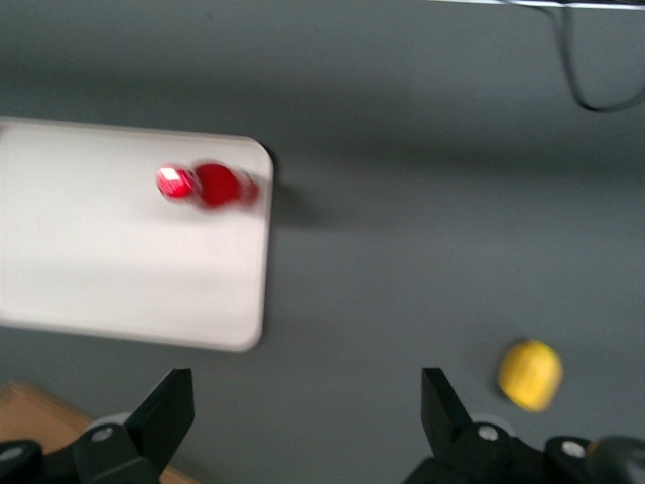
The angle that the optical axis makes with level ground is 84°.
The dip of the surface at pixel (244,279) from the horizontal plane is 0°.
